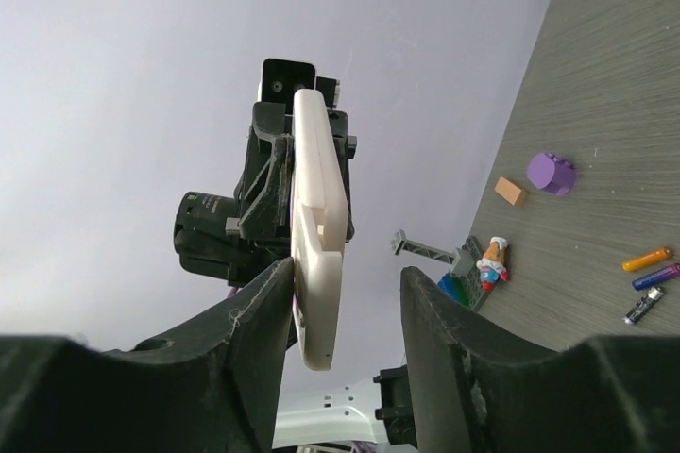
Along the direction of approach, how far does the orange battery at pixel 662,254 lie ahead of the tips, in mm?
Roughly 130mm ahead of the tips.
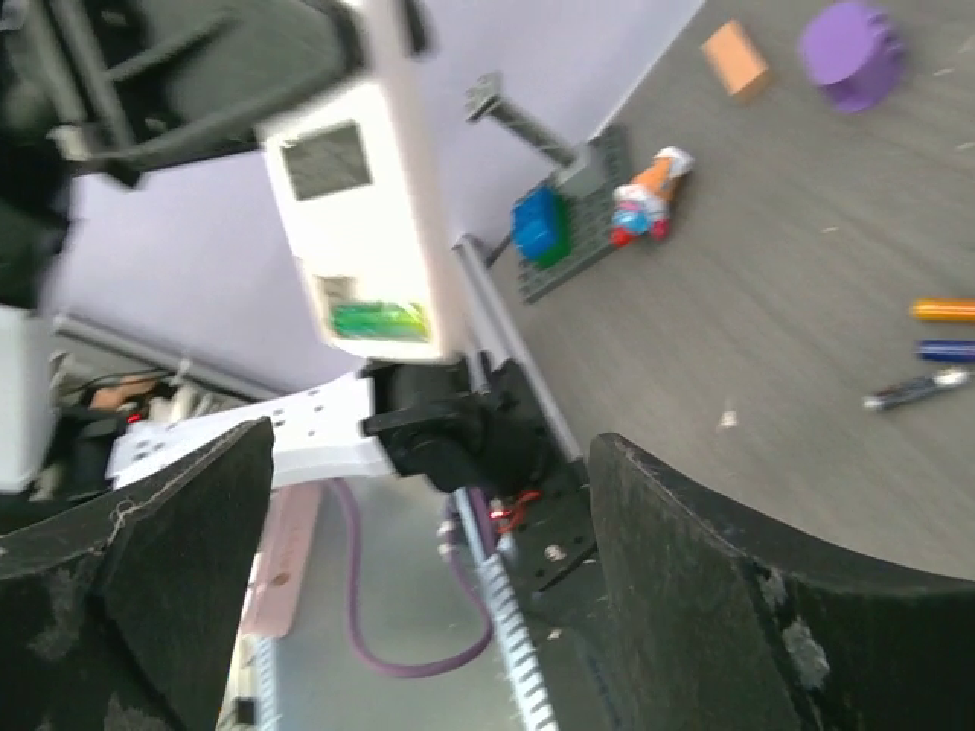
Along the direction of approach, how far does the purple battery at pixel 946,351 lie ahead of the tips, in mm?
Roughly 122mm ahead of the tips.
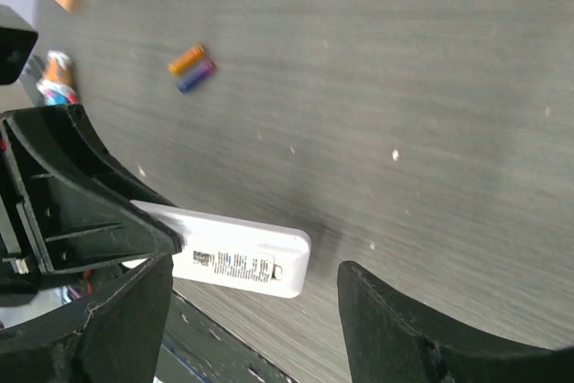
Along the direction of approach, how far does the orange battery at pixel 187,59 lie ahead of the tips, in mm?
Roughly 260mm ahead of the tips.
